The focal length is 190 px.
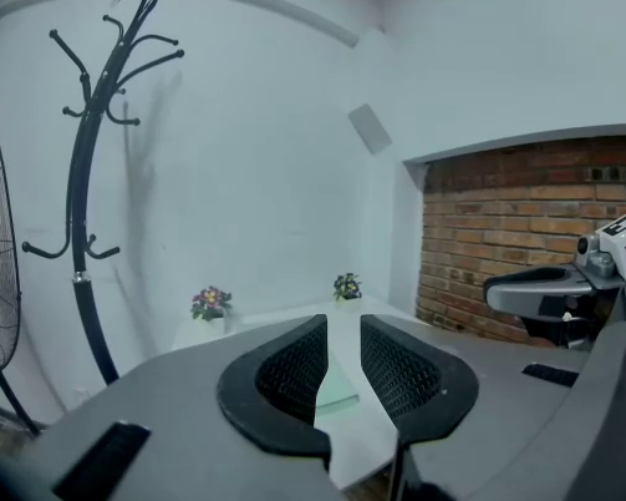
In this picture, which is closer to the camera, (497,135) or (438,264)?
(497,135)

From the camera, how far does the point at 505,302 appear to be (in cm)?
11.6

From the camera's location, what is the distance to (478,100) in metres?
0.37

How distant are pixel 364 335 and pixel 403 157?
84.6 cm

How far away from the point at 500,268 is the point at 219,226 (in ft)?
3.36

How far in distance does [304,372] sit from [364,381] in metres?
0.38

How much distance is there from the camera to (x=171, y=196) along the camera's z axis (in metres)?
0.53

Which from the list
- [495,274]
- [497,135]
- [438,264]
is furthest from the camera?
[438,264]

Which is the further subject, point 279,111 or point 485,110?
point 279,111

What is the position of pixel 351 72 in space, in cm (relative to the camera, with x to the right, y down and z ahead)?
(16.9, -90.6, 70.2)

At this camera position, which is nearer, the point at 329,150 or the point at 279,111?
the point at 279,111

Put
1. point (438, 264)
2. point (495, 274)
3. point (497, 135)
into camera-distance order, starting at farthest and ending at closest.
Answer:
point (438, 264)
point (495, 274)
point (497, 135)

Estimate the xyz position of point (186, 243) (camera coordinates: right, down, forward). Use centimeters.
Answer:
(-42.0, -1.3, 58.1)

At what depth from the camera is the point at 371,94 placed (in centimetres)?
60.9

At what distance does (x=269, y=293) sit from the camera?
2.382 feet

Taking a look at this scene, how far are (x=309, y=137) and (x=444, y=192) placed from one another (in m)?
0.65

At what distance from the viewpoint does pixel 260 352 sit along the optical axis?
7.7 centimetres

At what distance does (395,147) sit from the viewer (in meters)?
0.70

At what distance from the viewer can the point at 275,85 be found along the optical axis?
589 mm

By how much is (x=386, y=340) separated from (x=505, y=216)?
78.1 centimetres

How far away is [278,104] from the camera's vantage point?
2.004 feet

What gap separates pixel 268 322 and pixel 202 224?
1.298 ft

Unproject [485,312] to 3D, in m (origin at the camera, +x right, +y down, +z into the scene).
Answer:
(0.665, 0.272, 0.557)
